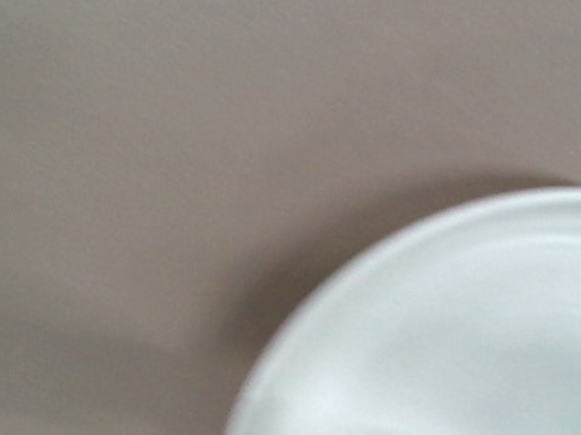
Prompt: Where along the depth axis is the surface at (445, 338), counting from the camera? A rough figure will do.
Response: 21 centimetres

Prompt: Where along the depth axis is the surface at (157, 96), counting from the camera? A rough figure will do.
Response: 21 centimetres

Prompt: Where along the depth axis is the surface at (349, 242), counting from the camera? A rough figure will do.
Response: 21 centimetres

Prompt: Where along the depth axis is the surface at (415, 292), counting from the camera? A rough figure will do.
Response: 20 centimetres

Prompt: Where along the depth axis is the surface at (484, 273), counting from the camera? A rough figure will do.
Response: 20 centimetres

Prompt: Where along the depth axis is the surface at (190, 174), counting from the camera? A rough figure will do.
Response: 21 centimetres

